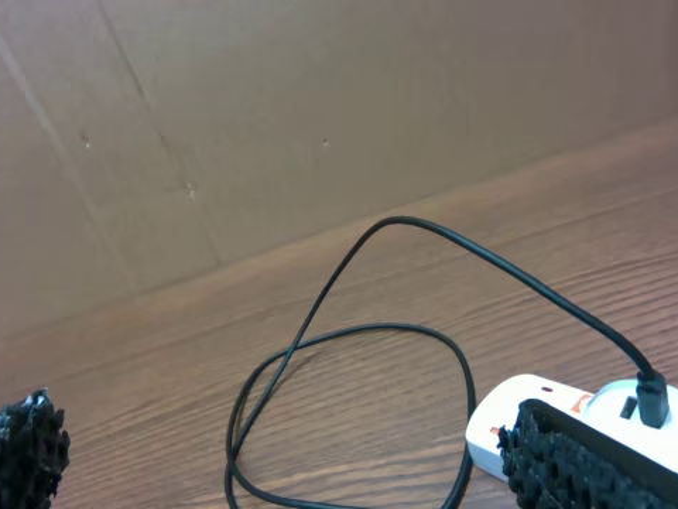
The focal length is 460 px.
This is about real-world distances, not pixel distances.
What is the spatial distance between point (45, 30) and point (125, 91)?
11.1cm

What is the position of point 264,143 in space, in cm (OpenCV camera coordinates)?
(-9.6, -14.2, 58.1)

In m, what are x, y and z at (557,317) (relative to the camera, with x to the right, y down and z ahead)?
(0.162, 0.047, 0.361)

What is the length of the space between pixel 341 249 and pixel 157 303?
0.264 m

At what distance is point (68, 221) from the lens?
607 mm

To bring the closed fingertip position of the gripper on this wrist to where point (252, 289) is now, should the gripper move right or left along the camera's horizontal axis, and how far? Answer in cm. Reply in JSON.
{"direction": "left", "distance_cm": 9.8}

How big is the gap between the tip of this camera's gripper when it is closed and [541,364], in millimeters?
278

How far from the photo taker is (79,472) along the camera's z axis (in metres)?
0.365

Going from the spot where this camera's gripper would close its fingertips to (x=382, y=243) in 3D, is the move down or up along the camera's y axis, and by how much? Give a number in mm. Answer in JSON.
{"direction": "up", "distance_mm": 47}

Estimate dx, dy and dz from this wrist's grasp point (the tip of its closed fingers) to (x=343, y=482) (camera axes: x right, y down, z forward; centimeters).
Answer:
(1.3, 10.9, 19.5)

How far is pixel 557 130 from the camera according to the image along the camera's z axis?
1.963ft

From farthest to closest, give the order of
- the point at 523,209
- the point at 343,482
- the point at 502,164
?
the point at 502,164
the point at 523,209
the point at 343,482

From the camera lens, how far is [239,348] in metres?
0.455

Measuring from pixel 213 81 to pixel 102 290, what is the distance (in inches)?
13.77

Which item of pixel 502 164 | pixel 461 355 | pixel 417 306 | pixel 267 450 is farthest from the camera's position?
pixel 502 164

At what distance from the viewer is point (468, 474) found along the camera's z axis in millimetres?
272

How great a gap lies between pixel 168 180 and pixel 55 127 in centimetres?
15.7

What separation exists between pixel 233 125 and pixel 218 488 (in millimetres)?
419

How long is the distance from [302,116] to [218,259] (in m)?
0.231

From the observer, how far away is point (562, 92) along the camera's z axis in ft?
1.901

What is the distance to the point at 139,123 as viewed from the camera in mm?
561

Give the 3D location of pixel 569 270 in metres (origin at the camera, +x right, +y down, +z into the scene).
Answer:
(0.192, 0.014, 0.404)

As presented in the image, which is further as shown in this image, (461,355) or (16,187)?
(16,187)

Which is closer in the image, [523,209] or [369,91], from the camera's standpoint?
[523,209]

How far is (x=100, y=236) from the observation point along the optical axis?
0.618m

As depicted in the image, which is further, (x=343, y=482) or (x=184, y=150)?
(x=184, y=150)

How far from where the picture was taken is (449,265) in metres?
0.468
